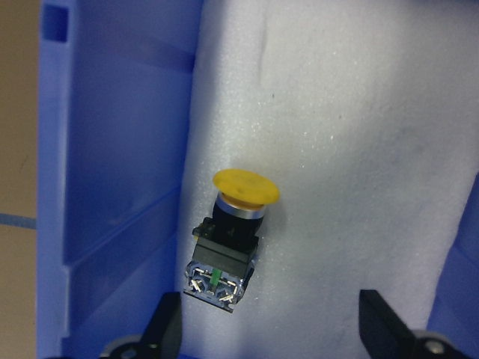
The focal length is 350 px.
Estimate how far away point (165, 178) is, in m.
0.201
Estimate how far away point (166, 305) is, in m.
0.132
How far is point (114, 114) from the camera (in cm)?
13.8
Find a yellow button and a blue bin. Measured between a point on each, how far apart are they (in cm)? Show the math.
Yellow button: pixel (248, 187), depth ≈ 19.6 cm
Blue bin: pixel (117, 59), depth ≈ 13.2 cm
Difference across the image ≈ 7.2 cm
Depth difference = 19.6 − 13.2 = 6.4 cm
Straight-line distance = √(difference across the image² + depth difference²) = √(7.2² + 6.4²) = 9.6 cm
